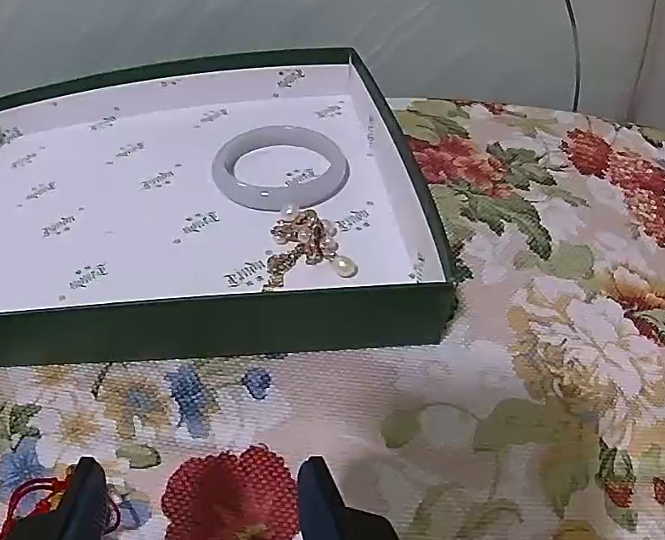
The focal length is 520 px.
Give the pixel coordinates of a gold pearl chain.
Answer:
(310, 244)

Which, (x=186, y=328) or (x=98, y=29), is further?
(x=98, y=29)

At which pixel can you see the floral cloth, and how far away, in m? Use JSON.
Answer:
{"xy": [628, 431], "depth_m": 0.176}

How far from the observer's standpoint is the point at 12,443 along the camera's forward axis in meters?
0.159

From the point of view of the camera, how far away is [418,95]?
0.397 metres

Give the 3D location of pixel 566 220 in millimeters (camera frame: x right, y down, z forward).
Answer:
(129, -30, 265)

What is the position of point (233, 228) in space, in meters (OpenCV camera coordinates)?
(-0.046, -0.020, 0.243)

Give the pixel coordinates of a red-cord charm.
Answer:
(34,503)

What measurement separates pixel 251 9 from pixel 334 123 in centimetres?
11.2

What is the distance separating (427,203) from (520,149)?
0.467 ft

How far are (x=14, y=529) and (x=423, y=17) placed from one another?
0.388 m

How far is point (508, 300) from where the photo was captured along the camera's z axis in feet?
0.725

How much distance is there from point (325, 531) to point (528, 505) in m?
0.097

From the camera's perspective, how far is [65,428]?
0.166 m

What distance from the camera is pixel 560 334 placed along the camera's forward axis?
0.685 feet

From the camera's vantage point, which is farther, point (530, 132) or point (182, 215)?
point (530, 132)

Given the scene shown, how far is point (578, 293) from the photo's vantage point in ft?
0.746

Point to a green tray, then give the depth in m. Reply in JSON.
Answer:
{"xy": [119, 338], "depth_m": 0.176}

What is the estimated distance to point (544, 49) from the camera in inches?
14.67

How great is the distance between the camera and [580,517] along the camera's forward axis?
0.152 metres

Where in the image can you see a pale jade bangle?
(280, 165)

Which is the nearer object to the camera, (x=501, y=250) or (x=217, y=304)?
(x=217, y=304)
